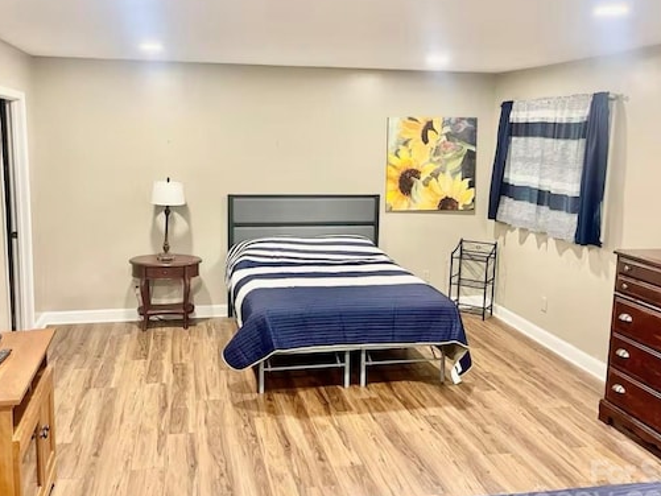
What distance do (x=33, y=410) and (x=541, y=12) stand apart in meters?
3.00

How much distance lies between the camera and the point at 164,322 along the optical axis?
5536 millimetres

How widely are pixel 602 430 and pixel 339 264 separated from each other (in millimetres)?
2260

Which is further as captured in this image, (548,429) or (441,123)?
(441,123)

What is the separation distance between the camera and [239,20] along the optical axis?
3.29 metres

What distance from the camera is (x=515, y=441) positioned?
11.6 feet

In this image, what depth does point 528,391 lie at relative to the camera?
426cm

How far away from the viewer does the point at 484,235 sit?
623 cm

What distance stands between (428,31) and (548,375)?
2.67m

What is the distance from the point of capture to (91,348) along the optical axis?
15.8 feet

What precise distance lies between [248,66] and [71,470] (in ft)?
12.3

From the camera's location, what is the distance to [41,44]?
4.23m

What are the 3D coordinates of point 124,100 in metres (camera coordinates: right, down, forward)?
(-1.86, -1.33, 5.26)

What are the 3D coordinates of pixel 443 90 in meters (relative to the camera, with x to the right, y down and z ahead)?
(1.12, -1.57, 5.92)

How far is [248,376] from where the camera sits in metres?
4.35

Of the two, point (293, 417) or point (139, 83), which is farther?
point (139, 83)

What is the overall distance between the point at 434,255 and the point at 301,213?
4.82 feet

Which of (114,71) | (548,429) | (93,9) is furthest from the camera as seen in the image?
(114,71)

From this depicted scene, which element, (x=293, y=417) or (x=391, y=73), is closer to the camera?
(x=293, y=417)

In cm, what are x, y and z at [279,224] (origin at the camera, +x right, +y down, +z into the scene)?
(-50, -22, 573)

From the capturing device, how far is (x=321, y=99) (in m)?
5.67

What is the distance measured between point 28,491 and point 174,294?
3.27 metres

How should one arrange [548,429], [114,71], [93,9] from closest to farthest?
[93,9]
[548,429]
[114,71]
